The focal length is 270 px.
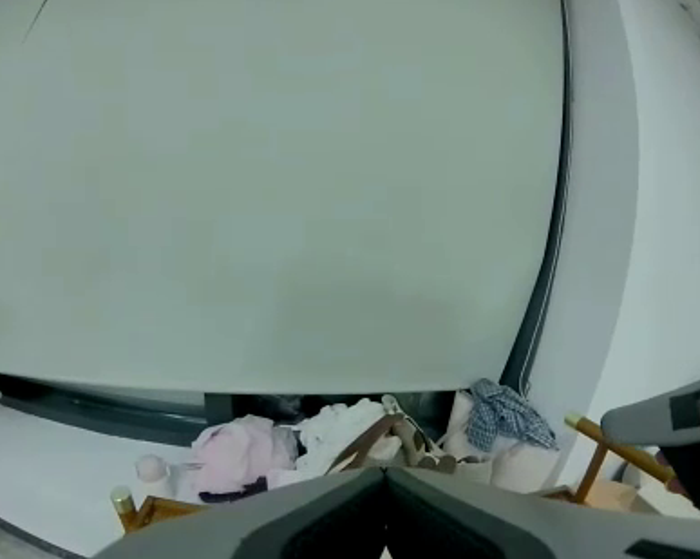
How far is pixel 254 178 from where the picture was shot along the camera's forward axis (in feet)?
1.909

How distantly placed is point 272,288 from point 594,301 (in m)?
0.806

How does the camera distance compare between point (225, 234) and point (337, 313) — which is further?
point (337, 313)

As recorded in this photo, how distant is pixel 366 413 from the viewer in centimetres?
60.3

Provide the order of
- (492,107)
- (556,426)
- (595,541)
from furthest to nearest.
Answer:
(492,107) → (556,426) → (595,541)

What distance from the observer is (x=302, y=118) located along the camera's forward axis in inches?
23.12

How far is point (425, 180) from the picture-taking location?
647mm

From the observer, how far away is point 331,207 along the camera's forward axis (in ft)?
2.026

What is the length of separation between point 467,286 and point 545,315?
28.8 cm

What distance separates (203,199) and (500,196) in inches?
28.74

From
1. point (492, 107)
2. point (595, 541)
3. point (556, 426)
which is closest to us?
point (595, 541)

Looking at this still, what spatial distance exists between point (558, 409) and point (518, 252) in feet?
1.566

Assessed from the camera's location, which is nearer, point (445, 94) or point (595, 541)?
point (595, 541)

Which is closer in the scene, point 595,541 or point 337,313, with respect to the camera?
point 595,541

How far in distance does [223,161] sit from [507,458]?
3.189 feet

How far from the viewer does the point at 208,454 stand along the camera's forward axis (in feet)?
1.751

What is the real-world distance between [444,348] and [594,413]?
0.460 m

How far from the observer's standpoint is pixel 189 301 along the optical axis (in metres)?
0.576

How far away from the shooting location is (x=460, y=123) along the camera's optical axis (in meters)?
0.645

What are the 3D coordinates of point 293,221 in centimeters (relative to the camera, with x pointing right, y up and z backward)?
(-12.2, 12.8, -60.5)

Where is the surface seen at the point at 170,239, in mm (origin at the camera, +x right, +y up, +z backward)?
(-388, 98, -558)

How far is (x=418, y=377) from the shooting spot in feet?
2.360

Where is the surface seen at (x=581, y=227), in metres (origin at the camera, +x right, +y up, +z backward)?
(0.646, 0.181, -0.628)
